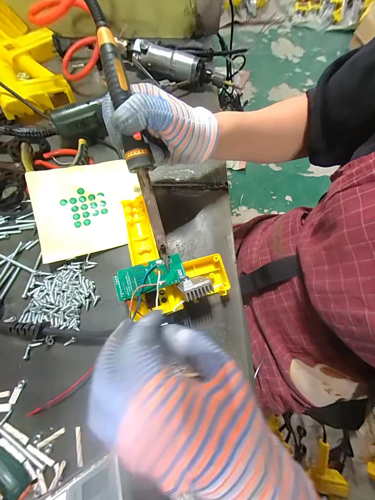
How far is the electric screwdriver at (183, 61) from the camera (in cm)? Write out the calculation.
Opposite edges: (131, 53), (224, 80)
Physical size parallel to the image plane ~ 18.4 cm
Apparent size = sqrt((224 - 131)**2 + (80 - 53)**2) = 97 px
Focal length ~ 190 px
Distance = focal length * physical size / apparent size = 190 * 18.4 / 97 = 36.0 cm
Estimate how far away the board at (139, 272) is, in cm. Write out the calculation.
Opposite edges: (115, 287), (183, 266)
Physical size parallel to the image plane ~ 8.1 cm
Apparent size = sqrt((183 - 115)**2 + (287 - 266)**2) = 71 px
Distance = focal length * physical size / apparent size = 190 * 8.1 / 71 = 21.7 cm
